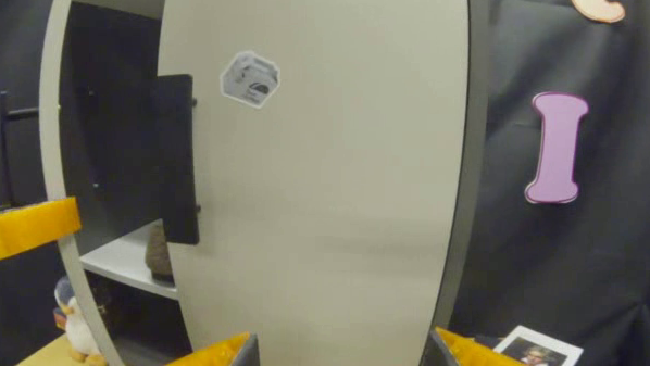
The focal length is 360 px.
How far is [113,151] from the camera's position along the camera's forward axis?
1.632 ft

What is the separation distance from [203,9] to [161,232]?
296 mm

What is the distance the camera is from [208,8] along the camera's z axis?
0.239 meters

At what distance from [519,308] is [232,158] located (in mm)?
929

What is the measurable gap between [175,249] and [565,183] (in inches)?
32.29

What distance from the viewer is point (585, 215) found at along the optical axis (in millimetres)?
696

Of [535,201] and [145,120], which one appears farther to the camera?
[535,201]

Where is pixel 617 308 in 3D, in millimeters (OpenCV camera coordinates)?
(891, 422, 707)

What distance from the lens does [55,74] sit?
34.9 cm

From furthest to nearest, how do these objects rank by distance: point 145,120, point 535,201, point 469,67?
point 535,201 → point 145,120 → point 469,67

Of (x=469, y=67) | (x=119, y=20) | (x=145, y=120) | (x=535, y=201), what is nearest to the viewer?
(x=469, y=67)

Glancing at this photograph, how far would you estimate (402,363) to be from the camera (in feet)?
1.013

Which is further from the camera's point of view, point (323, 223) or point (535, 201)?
point (535, 201)

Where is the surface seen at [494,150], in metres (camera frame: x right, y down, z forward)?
(0.383, -0.088, 0.724)

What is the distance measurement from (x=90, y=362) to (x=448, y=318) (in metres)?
0.688

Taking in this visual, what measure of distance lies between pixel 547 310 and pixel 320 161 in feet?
3.073

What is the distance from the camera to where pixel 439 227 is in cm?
26.9

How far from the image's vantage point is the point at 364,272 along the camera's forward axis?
0.938 feet

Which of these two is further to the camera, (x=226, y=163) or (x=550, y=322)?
(x=550, y=322)

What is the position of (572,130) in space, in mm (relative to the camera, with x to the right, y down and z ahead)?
(573, -148, 655)

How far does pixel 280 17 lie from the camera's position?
23.8cm

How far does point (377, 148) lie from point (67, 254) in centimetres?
45.9

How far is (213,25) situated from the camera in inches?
9.56
